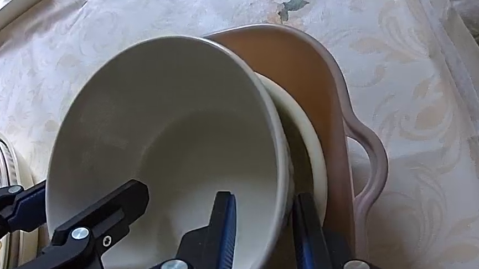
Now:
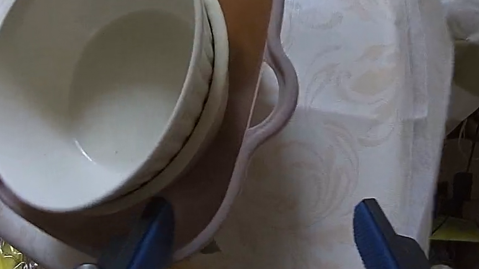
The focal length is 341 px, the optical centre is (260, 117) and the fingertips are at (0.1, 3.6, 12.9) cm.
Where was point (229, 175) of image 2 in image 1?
[352, 241]
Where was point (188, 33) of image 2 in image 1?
[257, 123]
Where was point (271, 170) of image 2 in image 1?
[372, 225]
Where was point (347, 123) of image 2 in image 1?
[422, 160]
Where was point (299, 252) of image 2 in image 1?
out of view
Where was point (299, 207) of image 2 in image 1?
[405, 247]
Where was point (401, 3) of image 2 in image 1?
[430, 36]
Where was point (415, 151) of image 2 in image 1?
out of view
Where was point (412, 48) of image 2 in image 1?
[454, 75]
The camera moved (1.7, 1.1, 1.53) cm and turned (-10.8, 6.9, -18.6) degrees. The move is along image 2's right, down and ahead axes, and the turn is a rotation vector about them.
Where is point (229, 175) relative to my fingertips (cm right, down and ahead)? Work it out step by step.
Same point in image 1: (352, 241)
Lens distortion: too large to triangulate
Depth ≈ 11.4 cm
Right of the camera = (x - centre x) · depth / focal length = (229 - 260) · 11.4 / 341 = -1.0 cm
Down from the camera = (y - centre y) · depth / focal length = (175 - 117) · 11.4 / 341 = 1.9 cm
Offset = (right, down, depth) - fingertips = (-1.0, 1.9, 11.4) - (0.1, 3.6, 12.9) = (-1.1, -1.7, -1.5) cm
Between the fingers? no
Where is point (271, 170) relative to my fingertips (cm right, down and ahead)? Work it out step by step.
Same point in image 1: (372, 225)
Lens distortion: too large to triangulate
Depth ≈ 16.7 cm
Right of the camera = (x - centre x) · depth / focal length = (271 - 260) · 16.7 / 341 = 0.5 cm
Down from the camera = (y - centre y) · depth / focal length = (170 - 117) · 16.7 / 341 = 2.6 cm
Offset = (right, down, depth) - fingertips = (0.5, 2.6, 16.7) - (0.1, 3.6, 12.9) = (0.4, -1.0, 3.8) cm
Between the fingers? no
